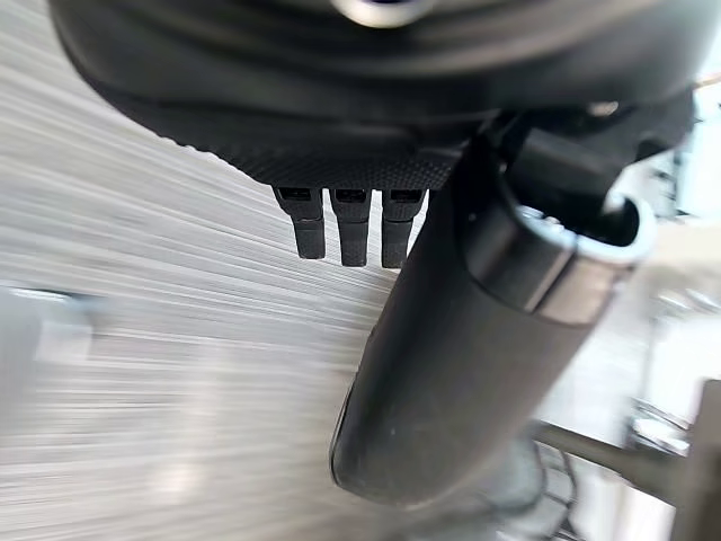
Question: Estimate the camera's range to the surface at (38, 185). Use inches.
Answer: 17.9

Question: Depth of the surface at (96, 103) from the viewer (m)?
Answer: 0.488

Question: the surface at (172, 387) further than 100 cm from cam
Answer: No

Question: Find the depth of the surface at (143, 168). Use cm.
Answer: 52.9

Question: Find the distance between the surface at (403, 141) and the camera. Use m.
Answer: 0.052

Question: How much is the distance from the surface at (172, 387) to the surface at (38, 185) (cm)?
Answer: 35.1

